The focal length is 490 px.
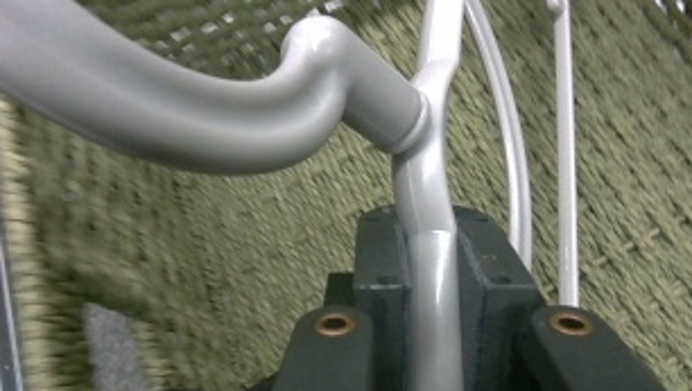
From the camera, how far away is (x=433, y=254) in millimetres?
90

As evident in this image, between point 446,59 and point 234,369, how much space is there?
6.14 inches

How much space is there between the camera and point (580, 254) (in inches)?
7.68

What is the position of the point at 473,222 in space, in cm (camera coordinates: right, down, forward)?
(2.7, 0.6, 10.0)

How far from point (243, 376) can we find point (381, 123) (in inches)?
6.14

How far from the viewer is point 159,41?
248 mm

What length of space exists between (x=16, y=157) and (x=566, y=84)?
0.212m

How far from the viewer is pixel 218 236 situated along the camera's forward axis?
237mm

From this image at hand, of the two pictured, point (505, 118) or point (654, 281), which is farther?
point (505, 118)

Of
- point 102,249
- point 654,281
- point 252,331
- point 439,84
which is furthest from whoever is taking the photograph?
point 252,331

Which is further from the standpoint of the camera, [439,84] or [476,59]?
[476,59]

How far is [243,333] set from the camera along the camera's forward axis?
0.702 feet

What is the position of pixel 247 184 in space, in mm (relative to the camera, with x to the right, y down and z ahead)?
(-48, -5, 247)

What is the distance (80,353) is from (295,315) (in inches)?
4.21

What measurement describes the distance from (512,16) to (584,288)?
0.142 metres

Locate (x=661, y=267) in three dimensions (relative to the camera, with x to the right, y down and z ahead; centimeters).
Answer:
(12.6, 2.9, 18.5)

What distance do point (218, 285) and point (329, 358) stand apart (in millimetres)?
173

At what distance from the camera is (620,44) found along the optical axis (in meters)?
0.227

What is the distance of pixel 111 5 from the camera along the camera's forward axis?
225 millimetres

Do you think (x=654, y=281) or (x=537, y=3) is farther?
(x=537, y=3)

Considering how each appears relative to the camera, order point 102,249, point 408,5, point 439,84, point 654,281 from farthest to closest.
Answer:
point 408,5 → point 654,281 → point 102,249 → point 439,84

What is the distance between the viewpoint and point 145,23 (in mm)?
238

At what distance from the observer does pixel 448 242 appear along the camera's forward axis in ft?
0.300
